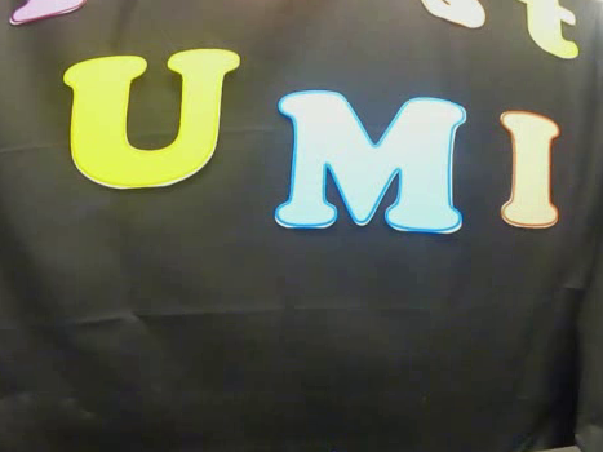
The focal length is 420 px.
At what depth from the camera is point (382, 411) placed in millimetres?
875

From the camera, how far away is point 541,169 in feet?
2.782

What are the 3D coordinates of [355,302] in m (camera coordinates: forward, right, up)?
(0.841, 0.110, -0.177)

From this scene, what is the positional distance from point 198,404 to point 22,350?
1.342 feet

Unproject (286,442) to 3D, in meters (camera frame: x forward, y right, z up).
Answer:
(0.842, -0.044, -0.557)

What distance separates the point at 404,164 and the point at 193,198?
1.351ft

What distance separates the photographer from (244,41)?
76.4 cm

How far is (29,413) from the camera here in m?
0.685

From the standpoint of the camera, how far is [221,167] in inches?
31.42

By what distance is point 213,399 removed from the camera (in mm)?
810

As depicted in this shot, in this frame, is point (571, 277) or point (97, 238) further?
point (571, 277)

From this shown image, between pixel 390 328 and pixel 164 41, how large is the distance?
2.732 feet

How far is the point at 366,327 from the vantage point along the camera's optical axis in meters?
0.848

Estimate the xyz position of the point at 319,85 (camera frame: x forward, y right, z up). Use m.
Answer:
(0.791, 0.029, 0.321)

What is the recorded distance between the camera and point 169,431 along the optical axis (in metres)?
0.789

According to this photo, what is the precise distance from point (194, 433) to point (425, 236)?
0.696 m

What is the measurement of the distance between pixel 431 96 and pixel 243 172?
1.359 ft

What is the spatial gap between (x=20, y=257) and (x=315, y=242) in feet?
1.948

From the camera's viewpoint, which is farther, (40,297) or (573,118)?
(573,118)

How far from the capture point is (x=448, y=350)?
876 millimetres

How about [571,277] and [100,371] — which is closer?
[100,371]
